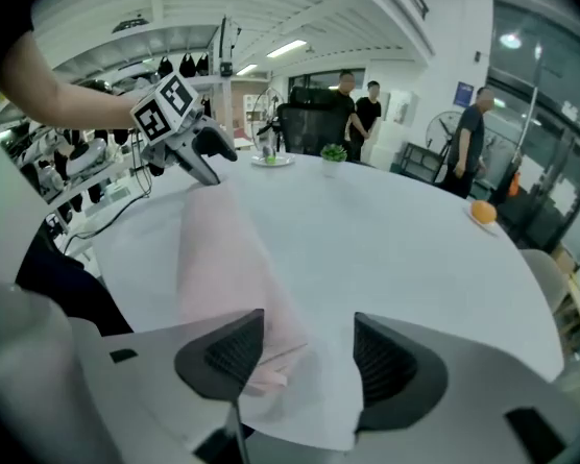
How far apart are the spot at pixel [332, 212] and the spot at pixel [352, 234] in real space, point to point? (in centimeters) 7 cm.
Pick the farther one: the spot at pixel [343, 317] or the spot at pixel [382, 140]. The spot at pixel [382, 140].
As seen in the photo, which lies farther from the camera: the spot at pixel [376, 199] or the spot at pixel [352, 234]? The spot at pixel [376, 199].
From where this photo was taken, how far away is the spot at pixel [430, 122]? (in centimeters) 182 cm.
